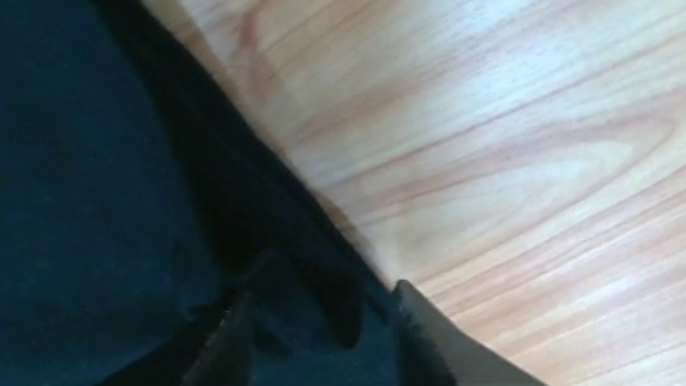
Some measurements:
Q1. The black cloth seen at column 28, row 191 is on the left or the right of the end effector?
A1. Left.

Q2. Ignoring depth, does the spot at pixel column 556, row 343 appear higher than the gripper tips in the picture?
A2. No.

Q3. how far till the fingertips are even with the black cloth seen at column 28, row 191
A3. 1.2 centimetres.

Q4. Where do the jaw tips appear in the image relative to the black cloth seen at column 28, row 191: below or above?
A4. Below.

